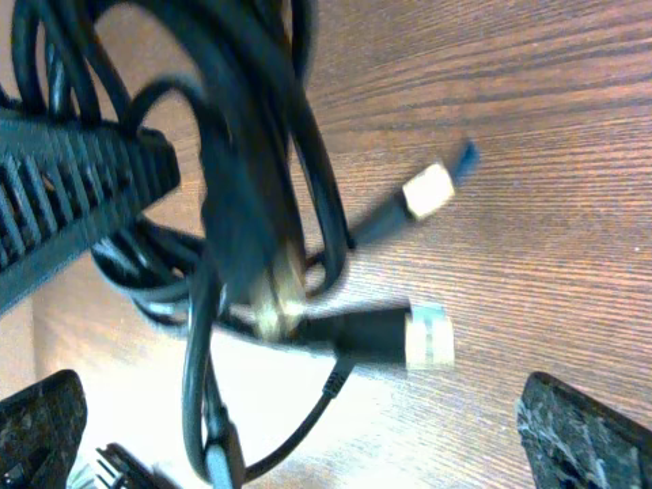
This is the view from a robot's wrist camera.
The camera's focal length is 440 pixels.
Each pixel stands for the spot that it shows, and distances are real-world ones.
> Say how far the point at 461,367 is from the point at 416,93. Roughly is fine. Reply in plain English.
That's roughly 14 cm.
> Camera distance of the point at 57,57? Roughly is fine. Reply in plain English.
About 11 cm from the camera.
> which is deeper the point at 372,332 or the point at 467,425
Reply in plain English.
the point at 467,425
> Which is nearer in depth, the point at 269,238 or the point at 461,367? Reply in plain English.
The nearer one is the point at 269,238.
